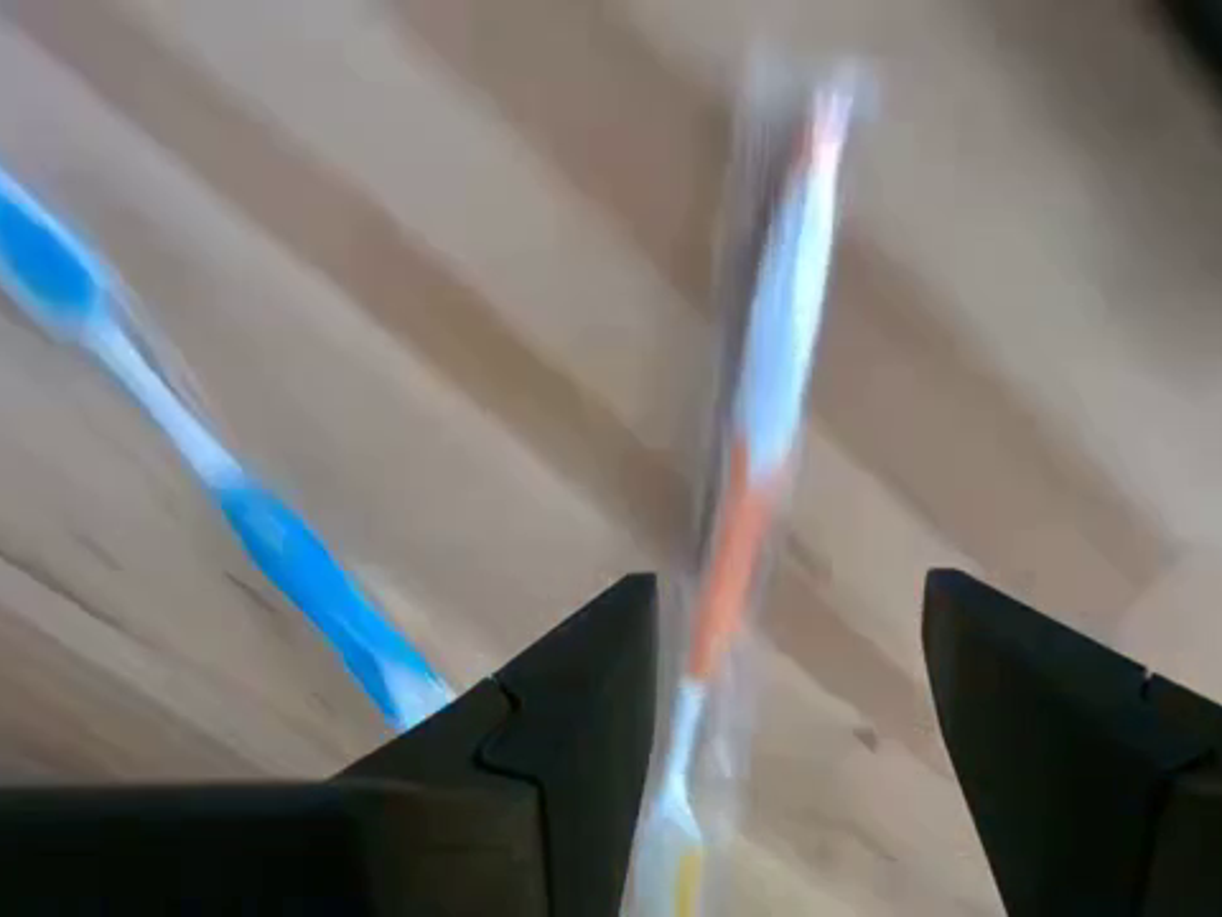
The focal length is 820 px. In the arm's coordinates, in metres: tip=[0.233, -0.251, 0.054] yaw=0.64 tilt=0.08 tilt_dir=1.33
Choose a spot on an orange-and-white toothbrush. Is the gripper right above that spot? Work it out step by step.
Orange-and-white toothbrush: at (757, 436)
Spot straight below the gripper: (756, 448)
Offset right in the picture ≈ 0.000 m
Offset up in the picture ≈ 0.002 m
Picture right, in the arm's axes = (cos(yaw), sin(yaw)) = (cos(0.64), sin(0.64)) = (0.802, 0.597)
Picture up, in the arm's axes = (-sin(yaw), cos(yaw)) = (-0.597, 0.802)
Move = offset right · picture right + offset up · picture up = 0.000 · (0.802, 0.597) + 0.002 · (-0.597, 0.802) = (-0.001, 0.002) m
Goal = tip + move = (0.233, -0.251) + (-0.001, 0.002) = (0.232, -0.249) m
Distance to move = √((-0.001)² + 0.002²) = 0.002 m
Lined up (within 0.02 m)? 0.002 < 0.02, so yes
